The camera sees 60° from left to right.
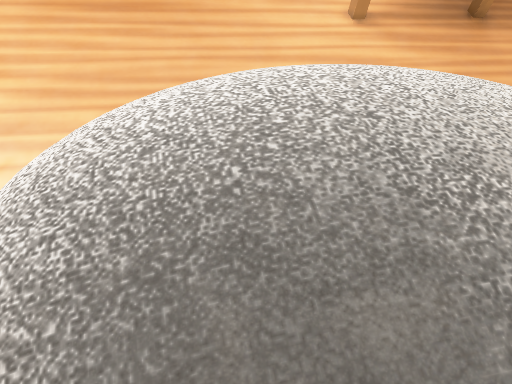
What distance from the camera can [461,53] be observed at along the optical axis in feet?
3.625

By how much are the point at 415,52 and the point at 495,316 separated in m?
0.978

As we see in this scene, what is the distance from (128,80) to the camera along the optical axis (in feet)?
2.978

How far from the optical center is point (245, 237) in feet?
0.862

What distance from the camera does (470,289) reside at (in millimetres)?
243

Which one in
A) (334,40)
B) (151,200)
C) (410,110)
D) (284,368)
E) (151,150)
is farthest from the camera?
(334,40)

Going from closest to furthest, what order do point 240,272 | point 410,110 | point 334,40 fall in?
point 240,272
point 410,110
point 334,40

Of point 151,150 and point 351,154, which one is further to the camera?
point 151,150

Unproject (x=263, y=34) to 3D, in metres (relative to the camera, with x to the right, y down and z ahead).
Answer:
(0.018, -0.377, 1.059)

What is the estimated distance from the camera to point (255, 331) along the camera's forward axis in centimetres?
23.2

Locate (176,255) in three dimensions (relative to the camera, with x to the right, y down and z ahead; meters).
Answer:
(-0.047, 0.038, 0.261)

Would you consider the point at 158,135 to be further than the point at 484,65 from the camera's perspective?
No

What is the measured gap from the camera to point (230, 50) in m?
1.007

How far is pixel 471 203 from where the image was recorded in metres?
0.281

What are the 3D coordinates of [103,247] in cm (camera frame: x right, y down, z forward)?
(-9.5, 3.4, 27.4)

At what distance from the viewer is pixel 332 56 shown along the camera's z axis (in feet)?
3.401

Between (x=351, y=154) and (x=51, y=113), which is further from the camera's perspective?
(x=51, y=113)

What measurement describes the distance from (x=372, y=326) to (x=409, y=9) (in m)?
1.185

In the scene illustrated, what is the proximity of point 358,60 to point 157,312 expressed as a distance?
3.041 feet

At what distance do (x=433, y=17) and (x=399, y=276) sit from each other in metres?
1.154

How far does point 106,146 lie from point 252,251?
0.523 ft

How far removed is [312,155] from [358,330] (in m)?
0.123

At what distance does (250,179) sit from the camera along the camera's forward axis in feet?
0.955
